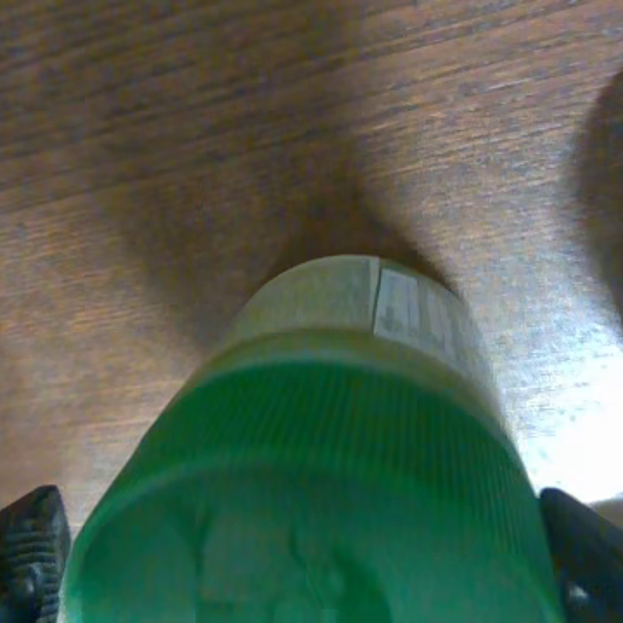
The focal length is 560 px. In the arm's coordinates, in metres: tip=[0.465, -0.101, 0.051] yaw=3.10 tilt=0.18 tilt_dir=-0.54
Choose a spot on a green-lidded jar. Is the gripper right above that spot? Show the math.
Green-lidded jar: pixel (319, 499)
Spot straight below the gripper: (337, 369)
Error right in the picture ≈ 0.006 m (as if seen from straight overhead; perspective puts the point's pixel left of the landing spot)
Error up in the picture ≈ 0.024 m (as if seen from straight overhead; perspective puts the point's pixel below the landing spot)
Picture right, in the arm's axes = (cos(yaw), sin(yaw)) = (cos(3.10), sin(3.10)) = (-0.999, 0.042)
Picture up, in the arm's axes = (-sin(yaw), cos(yaw)) = (-0.042, -0.999)
Move = error right · picture right + error up · picture up = 0.006 · (-0.999, 0.042) + 0.024 · (-0.042, -0.999) = (-0.007, -0.024) m
Goal = tip + move = (0.465, -0.101) + (-0.007, -0.024) = (0.458, -0.125) m
Distance to move = √((-0.007)² + (-0.024)²) = 0.025 m
Lined up (within 0.02 m)? 0.025 ≥ 0.02, so no
